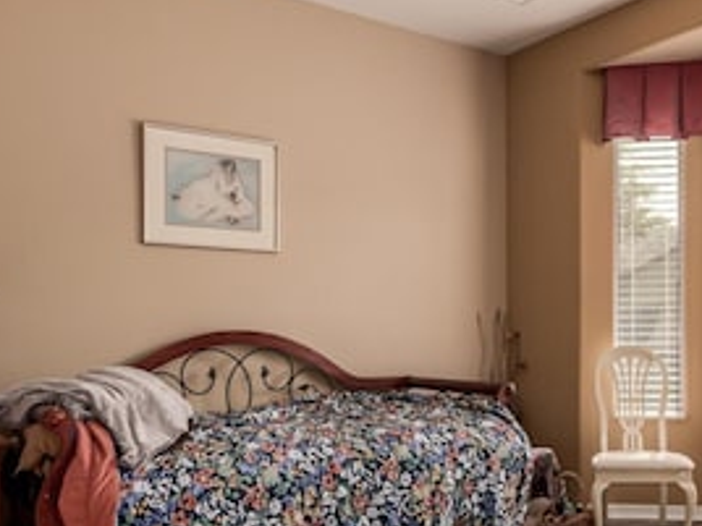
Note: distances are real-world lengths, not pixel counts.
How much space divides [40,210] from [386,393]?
1.69m

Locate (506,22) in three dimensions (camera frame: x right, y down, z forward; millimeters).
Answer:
(846, -1248, 4131)

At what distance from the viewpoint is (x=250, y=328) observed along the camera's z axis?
12.3 feet

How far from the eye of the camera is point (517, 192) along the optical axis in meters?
4.43

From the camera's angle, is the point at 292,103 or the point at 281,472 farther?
the point at 292,103

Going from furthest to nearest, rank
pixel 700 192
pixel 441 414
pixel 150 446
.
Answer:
pixel 700 192
pixel 441 414
pixel 150 446

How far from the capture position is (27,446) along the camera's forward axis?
2.58 meters

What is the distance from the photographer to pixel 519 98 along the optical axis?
4.47m

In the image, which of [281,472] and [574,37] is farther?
[574,37]

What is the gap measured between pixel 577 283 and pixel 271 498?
2.12 m

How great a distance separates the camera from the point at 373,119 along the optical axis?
4164 millimetres

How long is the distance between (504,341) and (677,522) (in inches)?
54.5

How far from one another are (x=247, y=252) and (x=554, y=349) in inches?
65.4

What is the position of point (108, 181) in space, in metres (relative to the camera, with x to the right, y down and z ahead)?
(-0.97, -0.31, 3.49)

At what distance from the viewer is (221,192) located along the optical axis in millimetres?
3704

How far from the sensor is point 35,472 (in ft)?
8.73

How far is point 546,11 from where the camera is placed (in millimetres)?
3963

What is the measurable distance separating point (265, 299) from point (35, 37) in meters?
1.38

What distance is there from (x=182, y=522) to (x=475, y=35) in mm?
3070

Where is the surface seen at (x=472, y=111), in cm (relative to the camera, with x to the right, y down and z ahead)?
(72, -85, 447)

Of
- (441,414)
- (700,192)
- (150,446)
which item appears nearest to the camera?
(150,446)

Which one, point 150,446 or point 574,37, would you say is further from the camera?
point 574,37

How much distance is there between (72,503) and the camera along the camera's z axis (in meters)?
2.32
